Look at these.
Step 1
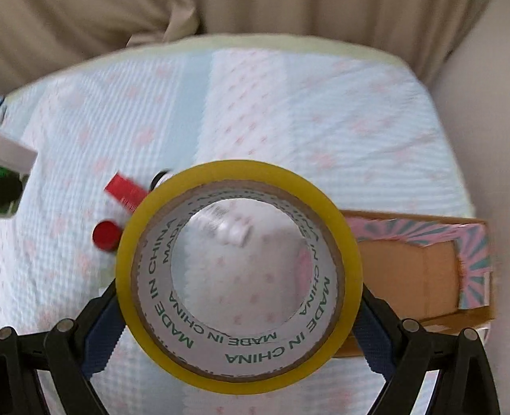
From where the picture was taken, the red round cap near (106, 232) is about thirteen inches away.
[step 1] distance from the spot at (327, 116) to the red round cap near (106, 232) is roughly seventeen inches
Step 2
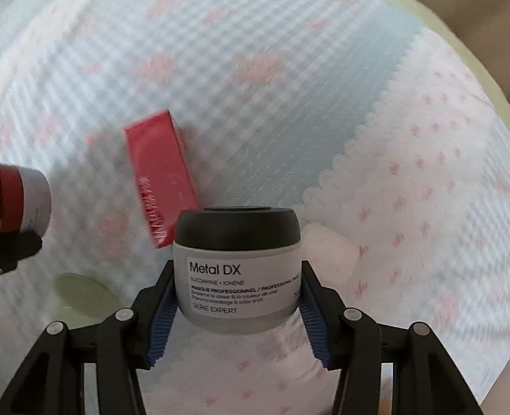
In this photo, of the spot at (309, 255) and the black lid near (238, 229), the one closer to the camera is the black lid near (238, 229).
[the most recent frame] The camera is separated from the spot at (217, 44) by nine inches.
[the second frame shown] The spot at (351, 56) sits nine inches from the camera.
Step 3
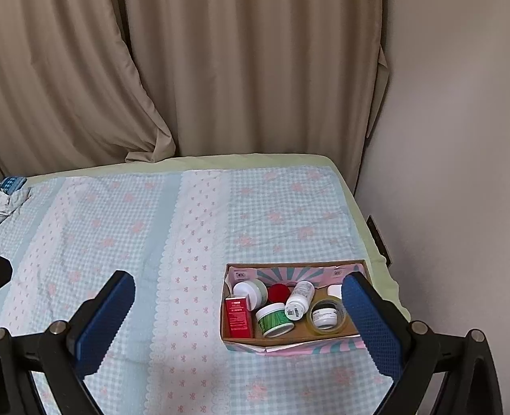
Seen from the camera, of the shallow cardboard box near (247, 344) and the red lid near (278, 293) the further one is the red lid.
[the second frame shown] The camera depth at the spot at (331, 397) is eight inches.
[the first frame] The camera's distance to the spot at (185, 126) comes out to seventeen inches.
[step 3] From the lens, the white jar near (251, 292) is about nineteen inches away.
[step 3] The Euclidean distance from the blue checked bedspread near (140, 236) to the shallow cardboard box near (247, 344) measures eighteen inches.
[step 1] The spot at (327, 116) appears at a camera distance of seventeen inches.
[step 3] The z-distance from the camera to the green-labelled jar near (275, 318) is eighteen inches.
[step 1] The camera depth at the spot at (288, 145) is sixteen inches.
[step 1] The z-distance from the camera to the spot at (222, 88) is eighteen inches.
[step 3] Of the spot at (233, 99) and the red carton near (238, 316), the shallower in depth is the red carton near (238, 316).
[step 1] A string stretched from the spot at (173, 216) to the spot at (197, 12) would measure twenty-seven inches.
